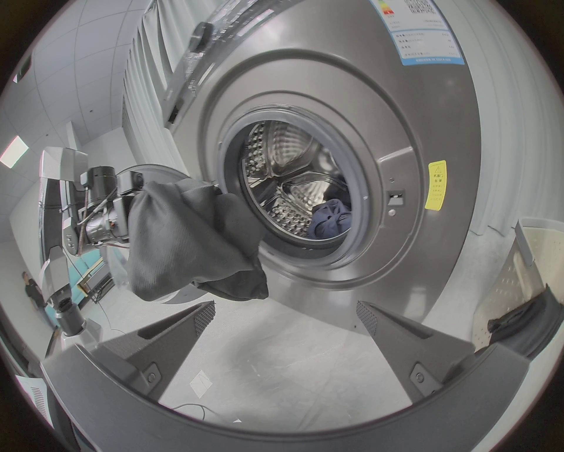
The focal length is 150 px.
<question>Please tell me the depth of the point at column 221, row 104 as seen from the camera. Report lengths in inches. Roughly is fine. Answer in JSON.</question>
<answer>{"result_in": 8}</answer>
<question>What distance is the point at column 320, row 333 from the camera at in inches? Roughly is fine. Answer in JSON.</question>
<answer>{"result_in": 18}</answer>
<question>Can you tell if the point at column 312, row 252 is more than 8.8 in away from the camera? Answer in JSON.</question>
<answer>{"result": true}</answer>
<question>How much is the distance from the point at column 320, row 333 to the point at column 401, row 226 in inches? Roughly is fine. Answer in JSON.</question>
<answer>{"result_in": 18}</answer>
